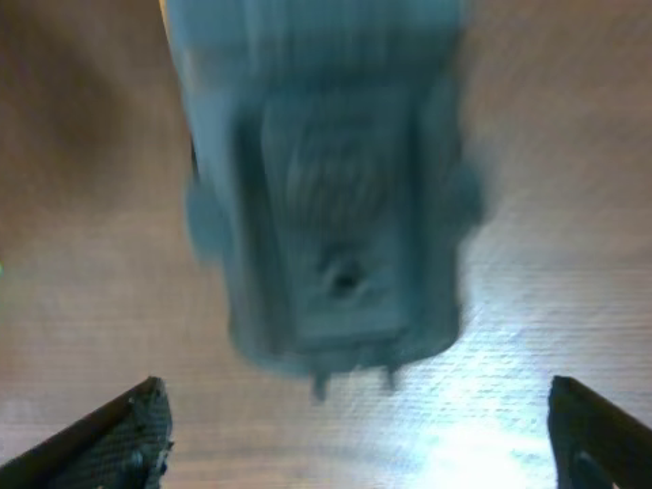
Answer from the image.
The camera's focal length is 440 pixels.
how far away is point (x=106, y=147) from point (x=621, y=281)
Measure in inches.
6.6
Point (x=563, y=241) from point (x=223, y=277), distance? Measure in inches.
4.3
Give the depth of point (x=273, y=408) relative to the camera. Measure in inches.
6.3
how far away is point (x=144, y=143) from the camera in this shot
Measure in inches.
5.0
Okay, point (x=106, y=147) versus point (x=393, y=390): which one's closer to the camera?
point (x=106, y=147)
